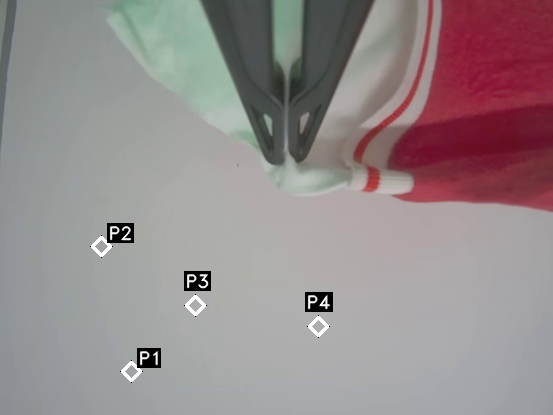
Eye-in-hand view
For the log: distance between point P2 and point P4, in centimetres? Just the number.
20.6
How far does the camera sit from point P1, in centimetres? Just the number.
28.1
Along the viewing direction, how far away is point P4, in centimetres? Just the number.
28.3
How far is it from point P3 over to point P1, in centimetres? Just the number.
8.4
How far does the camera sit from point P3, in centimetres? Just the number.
27.9
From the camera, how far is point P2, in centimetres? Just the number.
27.7
